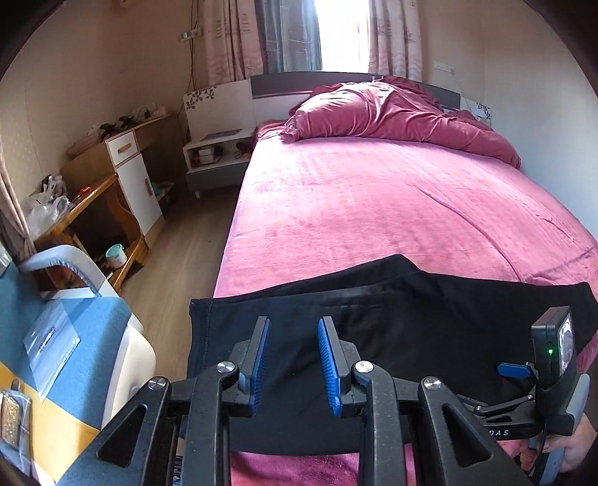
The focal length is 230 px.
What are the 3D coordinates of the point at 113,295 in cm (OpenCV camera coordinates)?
(-52.2, 10.0, 51.4)

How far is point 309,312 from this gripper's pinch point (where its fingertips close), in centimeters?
11.4

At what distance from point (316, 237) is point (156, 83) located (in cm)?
190.3

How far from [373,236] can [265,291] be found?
0.199 meters

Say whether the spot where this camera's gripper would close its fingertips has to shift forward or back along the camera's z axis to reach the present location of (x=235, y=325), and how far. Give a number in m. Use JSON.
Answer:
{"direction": "forward", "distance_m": 0.112}

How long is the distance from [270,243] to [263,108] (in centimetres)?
142.1

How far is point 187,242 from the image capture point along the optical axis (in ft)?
3.690

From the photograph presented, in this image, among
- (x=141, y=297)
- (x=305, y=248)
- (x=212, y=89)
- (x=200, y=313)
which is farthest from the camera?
(x=212, y=89)

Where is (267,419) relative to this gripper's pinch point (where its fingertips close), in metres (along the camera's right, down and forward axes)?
(-0.024, 0.106, 0.039)

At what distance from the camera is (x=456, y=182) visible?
0.523 metres

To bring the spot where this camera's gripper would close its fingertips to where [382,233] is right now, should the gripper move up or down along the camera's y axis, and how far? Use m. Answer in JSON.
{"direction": "up", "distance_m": 0.079}

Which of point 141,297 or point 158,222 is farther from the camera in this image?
point 158,222

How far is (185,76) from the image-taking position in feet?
3.833

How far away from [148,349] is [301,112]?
1.061m

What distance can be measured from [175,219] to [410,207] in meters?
1.364

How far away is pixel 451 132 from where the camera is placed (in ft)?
2.705

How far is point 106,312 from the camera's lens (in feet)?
1.360

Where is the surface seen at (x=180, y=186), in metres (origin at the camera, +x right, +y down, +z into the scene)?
(-0.899, -0.587, 1.615)

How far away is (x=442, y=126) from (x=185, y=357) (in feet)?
4.850

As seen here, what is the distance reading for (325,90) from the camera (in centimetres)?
118.1

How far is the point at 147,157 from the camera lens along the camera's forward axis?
1.472 m

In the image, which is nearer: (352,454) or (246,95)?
(352,454)

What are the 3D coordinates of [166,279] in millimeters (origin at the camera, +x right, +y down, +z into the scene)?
(-578, 84, 931)

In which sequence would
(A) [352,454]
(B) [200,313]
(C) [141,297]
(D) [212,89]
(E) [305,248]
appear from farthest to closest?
1. (D) [212,89]
2. (C) [141,297]
3. (E) [305,248]
4. (B) [200,313]
5. (A) [352,454]

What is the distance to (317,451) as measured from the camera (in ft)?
0.482

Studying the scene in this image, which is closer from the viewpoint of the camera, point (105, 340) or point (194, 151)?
point (105, 340)

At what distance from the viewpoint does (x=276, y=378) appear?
7.71 inches
